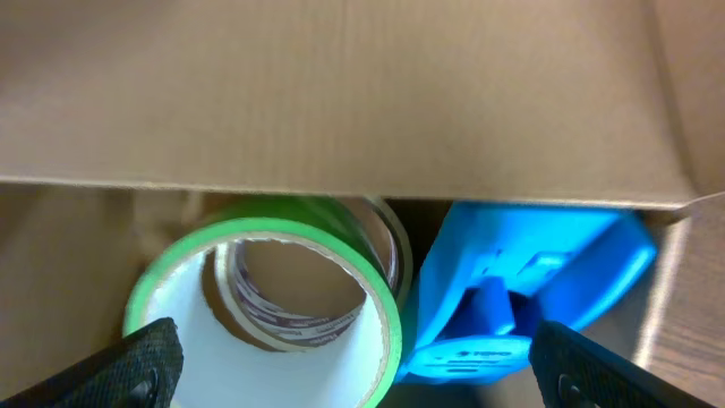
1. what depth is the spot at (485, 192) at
Maybe 85 mm.
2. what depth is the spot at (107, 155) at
Maybe 78 mm.
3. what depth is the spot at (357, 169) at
Maybe 83 mm.
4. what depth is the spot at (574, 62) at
Maybe 96 mm.
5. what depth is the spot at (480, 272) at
Maybe 114 mm.
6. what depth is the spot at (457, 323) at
Maybe 124 mm.
